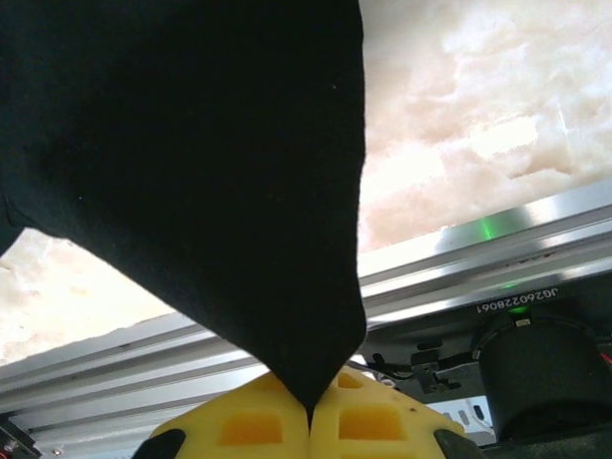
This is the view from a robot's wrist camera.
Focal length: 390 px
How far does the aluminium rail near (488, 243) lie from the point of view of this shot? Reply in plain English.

Roughly 214 millimeters from the viewpoint.

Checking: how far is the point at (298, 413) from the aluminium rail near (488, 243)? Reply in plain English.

They're about 180 millimeters apart.

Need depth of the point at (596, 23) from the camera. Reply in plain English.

155 millimeters, roughly.

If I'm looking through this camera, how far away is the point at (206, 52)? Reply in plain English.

I'd estimate 175 millimeters.

